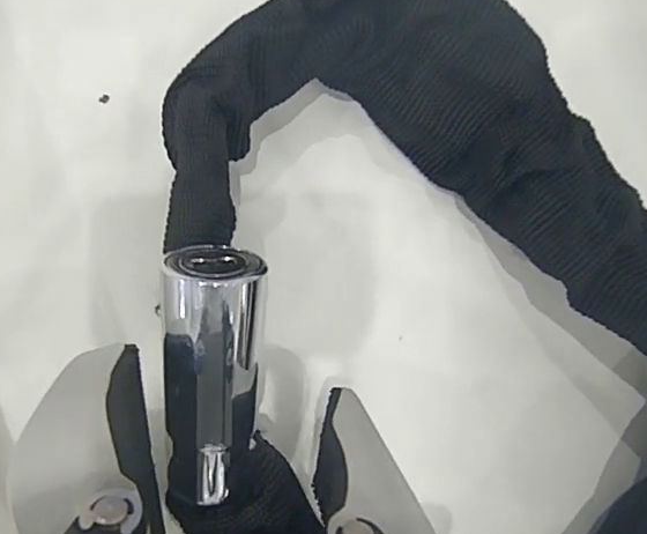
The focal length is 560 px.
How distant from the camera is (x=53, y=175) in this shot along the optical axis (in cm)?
13.7

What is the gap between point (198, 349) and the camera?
9.4cm

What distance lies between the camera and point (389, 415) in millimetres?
137

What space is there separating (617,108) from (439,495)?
0.344 ft

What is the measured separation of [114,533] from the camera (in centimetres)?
7.0

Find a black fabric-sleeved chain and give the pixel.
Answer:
(569, 223)

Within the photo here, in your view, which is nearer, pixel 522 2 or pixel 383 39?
pixel 383 39

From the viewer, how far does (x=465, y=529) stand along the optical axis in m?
0.134

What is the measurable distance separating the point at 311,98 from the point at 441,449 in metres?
0.092

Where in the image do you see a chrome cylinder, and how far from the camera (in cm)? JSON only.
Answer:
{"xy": [210, 372], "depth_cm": 9.5}

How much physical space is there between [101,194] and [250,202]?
0.037 metres

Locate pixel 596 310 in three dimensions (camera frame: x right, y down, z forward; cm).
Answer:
(5.6, 0.9, 12.3)

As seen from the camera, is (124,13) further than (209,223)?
Yes

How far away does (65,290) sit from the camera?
0.435 feet

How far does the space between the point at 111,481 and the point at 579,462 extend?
11.7 cm

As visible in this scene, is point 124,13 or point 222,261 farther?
point 124,13

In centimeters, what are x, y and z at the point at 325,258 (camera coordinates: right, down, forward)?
(0.0, -0.2, 14.2)

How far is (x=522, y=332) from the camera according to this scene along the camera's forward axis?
0.145 meters

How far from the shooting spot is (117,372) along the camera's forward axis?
9.8 cm
